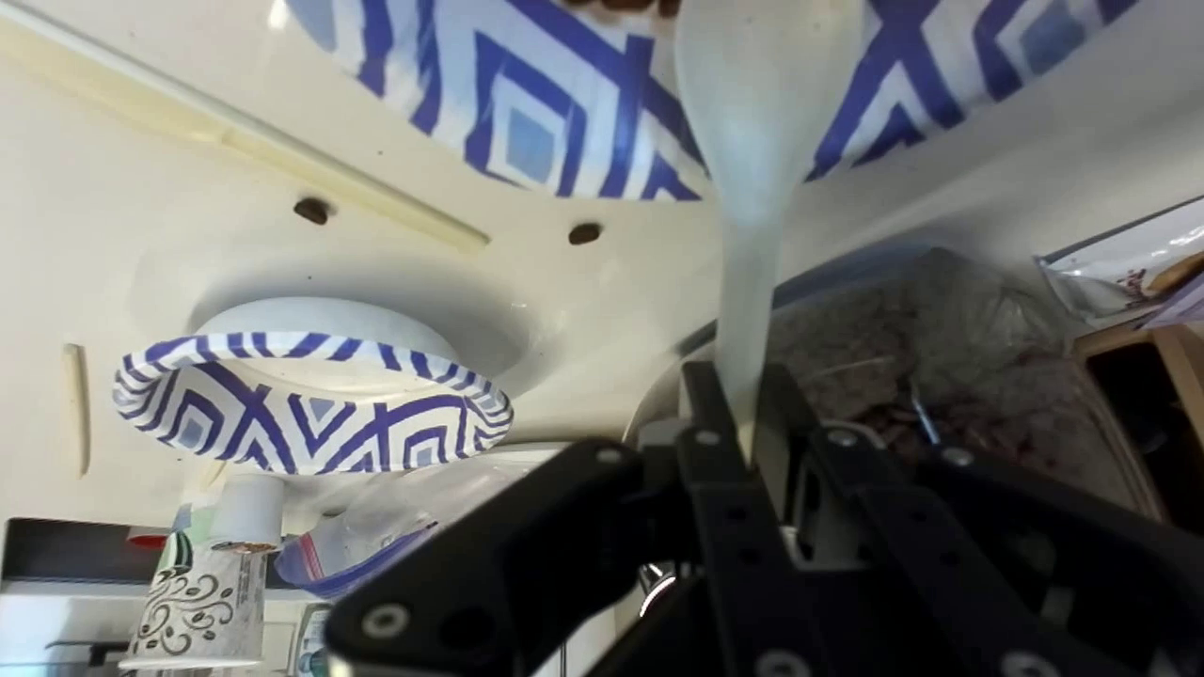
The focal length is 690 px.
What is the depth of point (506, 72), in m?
0.139
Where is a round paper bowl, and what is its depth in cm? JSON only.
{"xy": [214, 410], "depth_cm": 30.6}
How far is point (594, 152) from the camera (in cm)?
15.0
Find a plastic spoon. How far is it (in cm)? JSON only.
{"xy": [767, 53], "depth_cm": 12.9}
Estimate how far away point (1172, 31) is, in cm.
17.0
